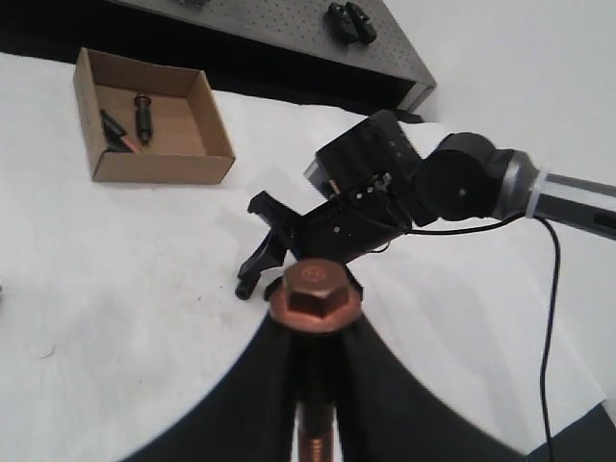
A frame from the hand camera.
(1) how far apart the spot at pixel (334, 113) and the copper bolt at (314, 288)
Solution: The distance is about 0.764 m.
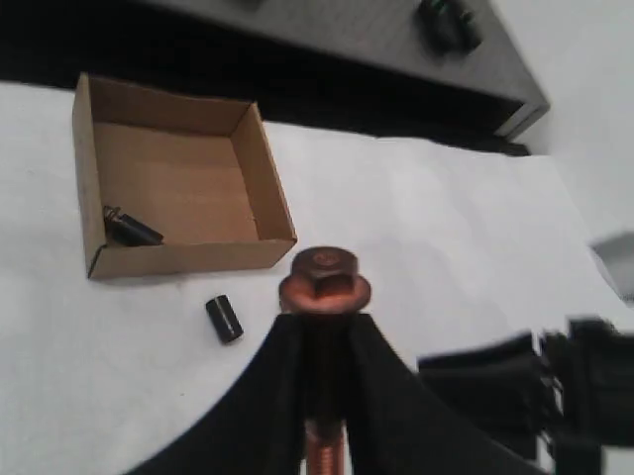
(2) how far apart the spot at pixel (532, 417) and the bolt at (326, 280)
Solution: The distance is about 0.210 m.
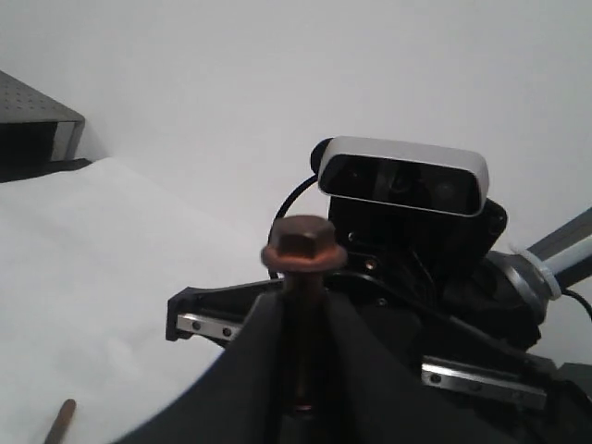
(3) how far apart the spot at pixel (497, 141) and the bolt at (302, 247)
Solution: The distance is about 0.653 m.
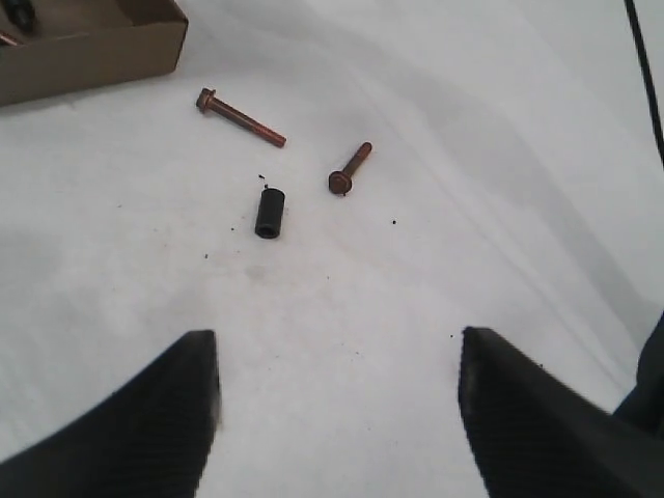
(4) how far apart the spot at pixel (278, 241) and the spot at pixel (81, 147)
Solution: The distance is about 0.142 m.
